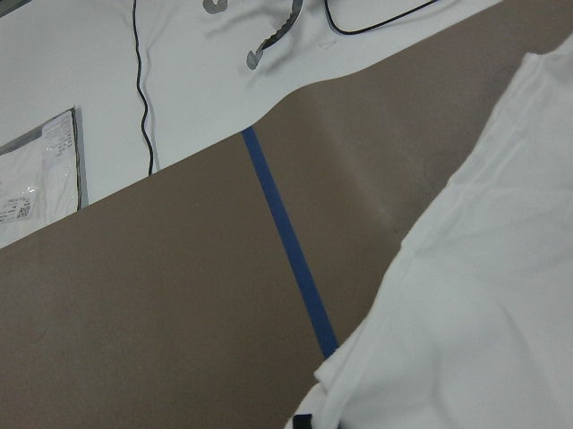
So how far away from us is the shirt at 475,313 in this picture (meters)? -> 0.213 m.
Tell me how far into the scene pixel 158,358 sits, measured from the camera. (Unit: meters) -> 0.268 m.
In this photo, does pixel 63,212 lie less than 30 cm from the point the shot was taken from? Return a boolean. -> False
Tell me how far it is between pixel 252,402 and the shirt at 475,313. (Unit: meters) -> 0.131 m.
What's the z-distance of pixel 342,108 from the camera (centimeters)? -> 31.9 cm.
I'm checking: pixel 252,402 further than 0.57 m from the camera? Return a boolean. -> False
